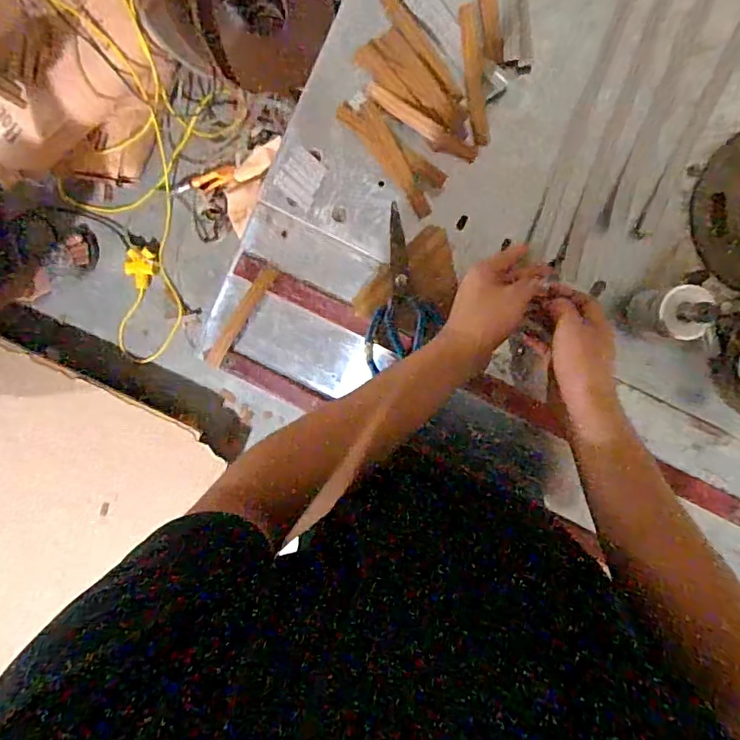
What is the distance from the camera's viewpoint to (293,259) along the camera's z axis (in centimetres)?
68.1

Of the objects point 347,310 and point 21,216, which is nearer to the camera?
point 347,310

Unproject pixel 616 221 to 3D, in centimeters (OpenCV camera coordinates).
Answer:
(28.7, -17.3, 62.8)

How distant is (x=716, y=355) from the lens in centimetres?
64.1

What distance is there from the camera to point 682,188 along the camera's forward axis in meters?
0.618

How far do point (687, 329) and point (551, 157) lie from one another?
0.250 metres

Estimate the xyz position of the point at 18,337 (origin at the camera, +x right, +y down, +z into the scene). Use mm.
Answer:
(-940, -87, 1446)

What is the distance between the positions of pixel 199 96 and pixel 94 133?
28.6 cm

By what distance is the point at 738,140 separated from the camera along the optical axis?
60.5cm

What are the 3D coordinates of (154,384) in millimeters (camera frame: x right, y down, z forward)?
(-665, 44, 1668)

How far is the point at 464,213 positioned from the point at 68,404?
1.329m

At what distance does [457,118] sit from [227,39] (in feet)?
3.344

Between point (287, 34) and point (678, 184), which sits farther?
point (287, 34)

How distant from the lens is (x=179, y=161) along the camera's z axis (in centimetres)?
149.9

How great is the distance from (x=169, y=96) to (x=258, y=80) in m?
0.234

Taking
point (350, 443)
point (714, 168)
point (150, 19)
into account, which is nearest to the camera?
point (350, 443)

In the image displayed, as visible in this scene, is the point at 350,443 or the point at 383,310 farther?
the point at 383,310

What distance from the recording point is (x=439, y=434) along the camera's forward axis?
51.5 cm

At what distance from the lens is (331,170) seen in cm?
65.2

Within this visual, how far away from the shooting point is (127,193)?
1513 mm

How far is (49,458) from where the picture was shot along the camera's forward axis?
1.523 metres

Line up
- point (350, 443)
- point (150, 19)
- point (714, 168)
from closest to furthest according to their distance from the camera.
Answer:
point (350, 443), point (714, 168), point (150, 19)

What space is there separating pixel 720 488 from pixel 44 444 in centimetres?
157.7
